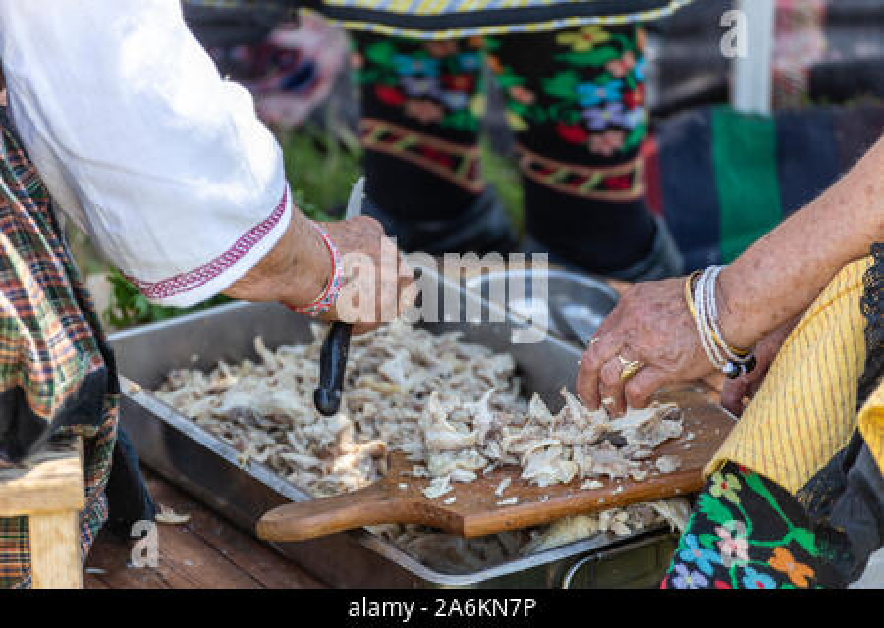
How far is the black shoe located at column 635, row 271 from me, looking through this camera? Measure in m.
2.0

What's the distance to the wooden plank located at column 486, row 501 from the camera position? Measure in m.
1.3

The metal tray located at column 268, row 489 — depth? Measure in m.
1.4

